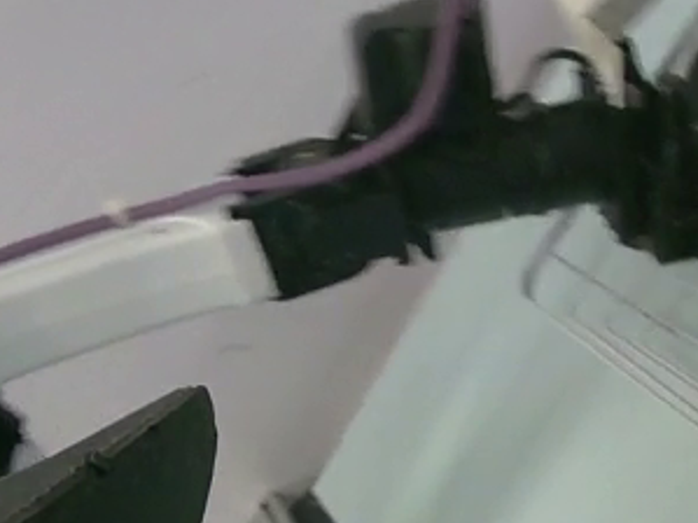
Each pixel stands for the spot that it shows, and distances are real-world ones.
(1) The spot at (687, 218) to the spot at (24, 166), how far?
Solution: Straight line: 58.9 centimetres.
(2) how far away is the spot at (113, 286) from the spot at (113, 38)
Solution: Looks like 41.8 centimetres.
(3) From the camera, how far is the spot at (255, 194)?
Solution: 48.5 centimetres.
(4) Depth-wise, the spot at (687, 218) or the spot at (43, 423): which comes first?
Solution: The spot at (687, 218) is closest.
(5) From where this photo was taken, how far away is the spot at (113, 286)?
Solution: I'd say 48.0 centimetres.
